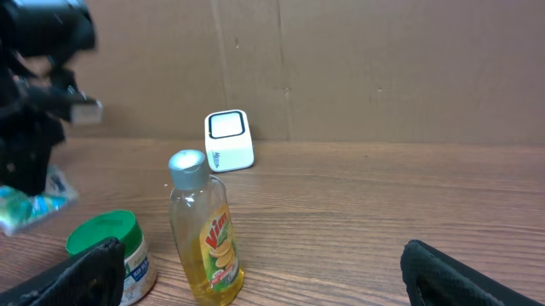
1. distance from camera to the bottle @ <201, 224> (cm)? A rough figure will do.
24
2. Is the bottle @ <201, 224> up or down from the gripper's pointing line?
down
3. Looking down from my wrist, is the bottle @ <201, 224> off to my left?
yes
